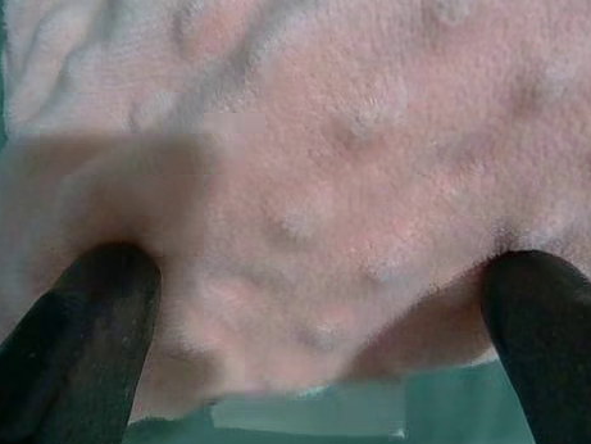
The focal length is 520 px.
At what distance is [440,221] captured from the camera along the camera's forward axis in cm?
9.1

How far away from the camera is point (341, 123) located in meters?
0.082

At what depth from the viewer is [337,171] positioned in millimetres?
86

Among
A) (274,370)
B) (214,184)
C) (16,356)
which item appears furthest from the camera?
(274,370)

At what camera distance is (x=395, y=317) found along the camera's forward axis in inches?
4.05

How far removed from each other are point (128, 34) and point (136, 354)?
0.191 feet

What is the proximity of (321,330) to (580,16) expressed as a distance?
69 millimetres

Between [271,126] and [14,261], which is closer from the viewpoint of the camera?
[271,126]

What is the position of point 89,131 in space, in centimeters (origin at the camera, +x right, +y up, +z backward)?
(-3.9, 1.7, -10.0)

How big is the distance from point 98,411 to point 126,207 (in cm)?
3.7

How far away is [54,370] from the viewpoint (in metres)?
0.063

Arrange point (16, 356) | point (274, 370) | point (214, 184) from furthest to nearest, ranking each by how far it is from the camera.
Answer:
point (274, 370) → point (214, 184) → point (16, 356)

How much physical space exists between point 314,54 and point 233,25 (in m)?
0.016

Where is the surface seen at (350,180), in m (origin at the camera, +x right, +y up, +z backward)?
(0.009, 0.007, -0.087)

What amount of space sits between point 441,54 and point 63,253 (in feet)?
0.250

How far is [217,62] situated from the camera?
0.288 ft

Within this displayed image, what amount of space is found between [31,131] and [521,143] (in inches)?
3.67

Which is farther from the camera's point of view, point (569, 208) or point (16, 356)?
point (569, 208)

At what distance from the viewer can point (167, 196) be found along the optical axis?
9.2 centimetres

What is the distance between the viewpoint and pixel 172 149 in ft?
0.294

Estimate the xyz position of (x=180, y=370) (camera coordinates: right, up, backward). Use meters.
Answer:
(-0.024, -0.032, -0.110)

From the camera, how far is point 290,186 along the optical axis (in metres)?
0.087

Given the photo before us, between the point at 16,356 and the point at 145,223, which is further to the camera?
the point at 145,223
